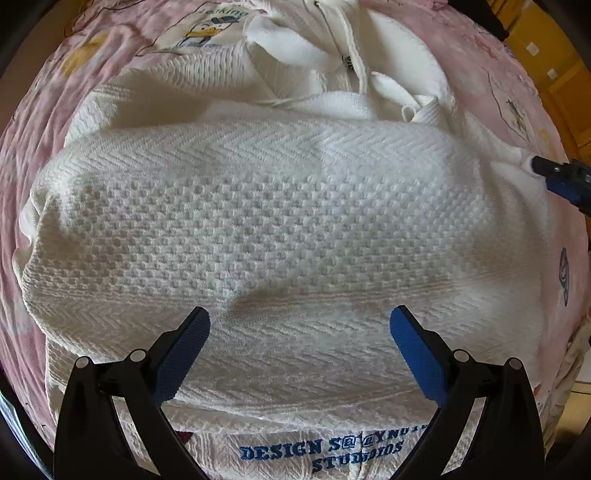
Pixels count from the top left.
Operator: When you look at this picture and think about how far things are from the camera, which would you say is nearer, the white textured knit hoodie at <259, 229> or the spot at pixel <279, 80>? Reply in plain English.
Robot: I'd say the white textured knit hoodie at <259, 229>.
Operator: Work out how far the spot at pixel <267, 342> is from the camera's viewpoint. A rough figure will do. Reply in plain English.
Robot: About 118 mm from the camera.
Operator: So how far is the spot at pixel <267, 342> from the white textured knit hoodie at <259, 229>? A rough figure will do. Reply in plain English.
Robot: I get 64 mm.
